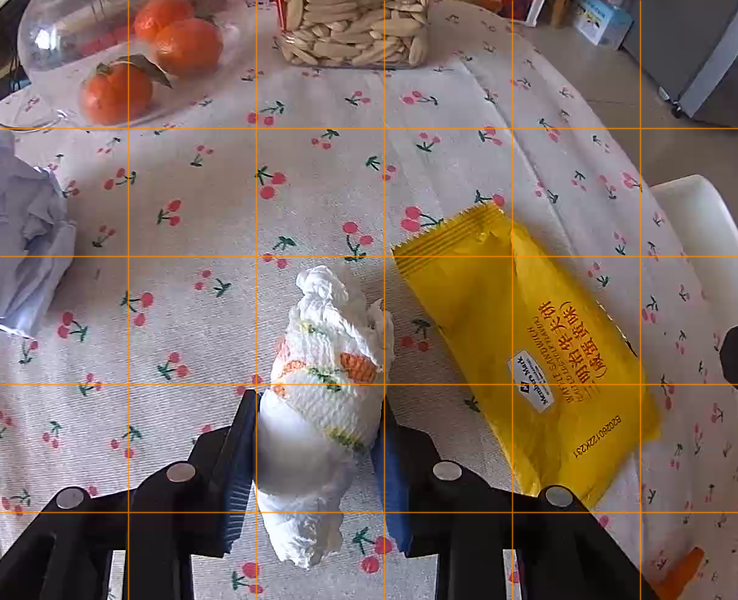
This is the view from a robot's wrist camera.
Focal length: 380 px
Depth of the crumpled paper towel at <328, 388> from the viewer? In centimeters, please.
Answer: roughly 9.6 cm
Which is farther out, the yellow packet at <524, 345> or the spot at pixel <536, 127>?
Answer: the spot at pixel <536, 127>
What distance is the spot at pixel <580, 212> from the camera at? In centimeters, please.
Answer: roughly 16.8 cm
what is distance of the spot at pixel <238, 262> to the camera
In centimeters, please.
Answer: roughly 14.3 cm
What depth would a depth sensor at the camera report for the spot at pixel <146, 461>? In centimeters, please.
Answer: roughly 11.4 cm
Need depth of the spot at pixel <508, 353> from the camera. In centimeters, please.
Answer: roughly 13.3 cm
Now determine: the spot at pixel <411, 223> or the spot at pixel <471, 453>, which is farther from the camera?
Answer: the spot at pixel <411, 223>
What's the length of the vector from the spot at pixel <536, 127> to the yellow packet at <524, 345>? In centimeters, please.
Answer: roughly 13.0 cm
